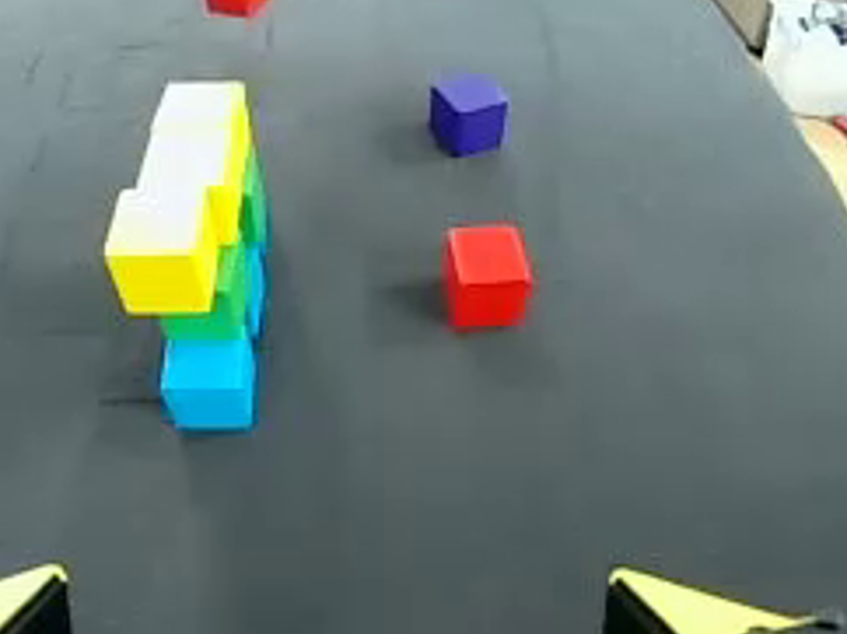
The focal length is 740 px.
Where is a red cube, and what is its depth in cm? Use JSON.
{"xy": [484, 260], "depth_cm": 29.6}
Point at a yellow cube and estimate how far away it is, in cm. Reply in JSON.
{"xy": [155, 236], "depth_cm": 23.0}
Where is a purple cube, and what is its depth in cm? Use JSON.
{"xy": [467, 103], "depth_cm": 36.0}
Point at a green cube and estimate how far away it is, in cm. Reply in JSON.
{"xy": [225, 313], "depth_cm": 26.3}
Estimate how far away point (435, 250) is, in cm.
34.0
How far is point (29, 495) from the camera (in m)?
0.269
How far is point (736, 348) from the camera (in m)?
0.300
